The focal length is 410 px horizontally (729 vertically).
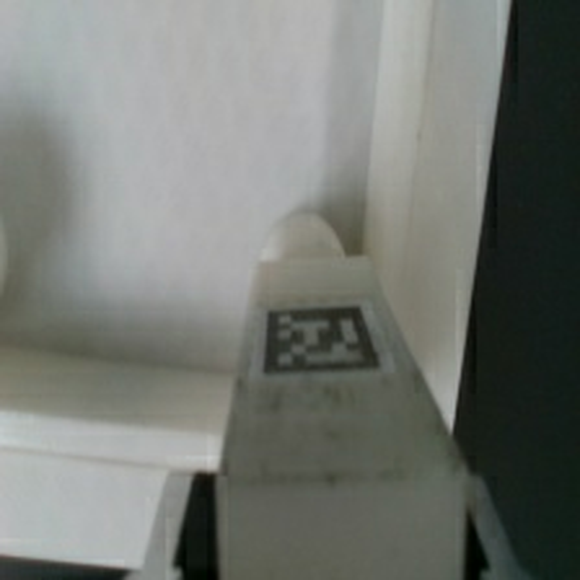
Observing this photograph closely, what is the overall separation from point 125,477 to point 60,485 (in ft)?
0.062

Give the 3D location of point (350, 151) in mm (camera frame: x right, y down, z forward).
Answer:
(19, -25, 135)

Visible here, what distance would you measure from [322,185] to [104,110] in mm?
70

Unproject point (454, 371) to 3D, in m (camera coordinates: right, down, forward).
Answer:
(0.047, 0.014, 0.122)

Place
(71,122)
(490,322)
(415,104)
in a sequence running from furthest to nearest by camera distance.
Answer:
1. (490,322)
2. (71,122)
3. (415,104)

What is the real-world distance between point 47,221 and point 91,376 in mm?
32

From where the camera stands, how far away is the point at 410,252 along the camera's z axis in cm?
11.5

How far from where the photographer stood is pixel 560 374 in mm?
156

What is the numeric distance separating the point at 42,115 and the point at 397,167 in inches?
4.28

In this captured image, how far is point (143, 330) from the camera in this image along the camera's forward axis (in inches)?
5.53

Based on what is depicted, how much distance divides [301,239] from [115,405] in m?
0.063

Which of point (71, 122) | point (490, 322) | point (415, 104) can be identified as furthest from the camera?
point (490, 322)

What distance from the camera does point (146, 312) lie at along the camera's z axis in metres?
0.140

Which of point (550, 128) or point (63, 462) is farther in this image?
point (550, 128)

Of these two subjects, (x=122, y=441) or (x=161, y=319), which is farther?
(x=161, y=319)

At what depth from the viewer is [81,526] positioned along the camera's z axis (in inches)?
4.88

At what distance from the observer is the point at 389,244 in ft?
0.376

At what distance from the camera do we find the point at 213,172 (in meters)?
0.134

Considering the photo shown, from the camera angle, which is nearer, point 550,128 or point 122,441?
point 122,441

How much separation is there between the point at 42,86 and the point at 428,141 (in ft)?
0.381

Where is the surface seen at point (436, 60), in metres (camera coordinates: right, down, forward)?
(0.037, -0.033, 0.108)

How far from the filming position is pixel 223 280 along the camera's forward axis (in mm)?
140

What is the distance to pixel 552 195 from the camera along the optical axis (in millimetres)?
145
